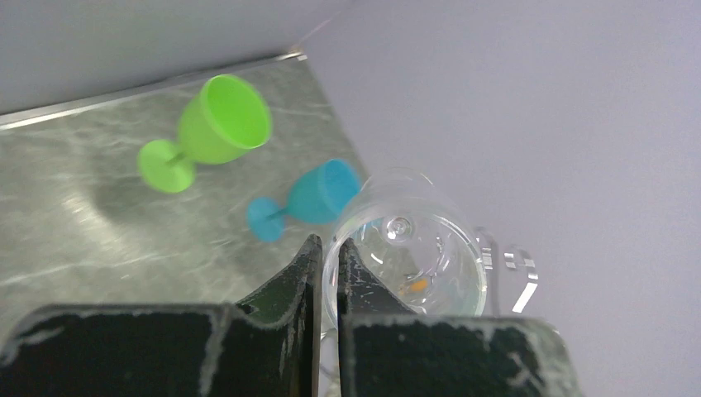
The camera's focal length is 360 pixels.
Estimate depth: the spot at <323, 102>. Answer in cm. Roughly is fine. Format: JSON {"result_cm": 81}
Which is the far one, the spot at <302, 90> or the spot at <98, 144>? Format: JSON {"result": "spot at <302, 90>"}
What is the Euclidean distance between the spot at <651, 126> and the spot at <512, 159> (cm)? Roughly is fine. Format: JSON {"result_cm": 22}
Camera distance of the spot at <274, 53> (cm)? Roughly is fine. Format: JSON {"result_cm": 73}
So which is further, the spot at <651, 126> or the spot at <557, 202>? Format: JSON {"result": "spot at <557, 202>"}
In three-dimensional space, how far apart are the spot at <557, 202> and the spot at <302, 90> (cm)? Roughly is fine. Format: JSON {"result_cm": 57}
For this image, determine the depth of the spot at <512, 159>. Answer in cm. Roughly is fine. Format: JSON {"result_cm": 72}
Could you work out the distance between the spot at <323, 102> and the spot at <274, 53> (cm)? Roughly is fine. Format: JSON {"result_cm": 15}
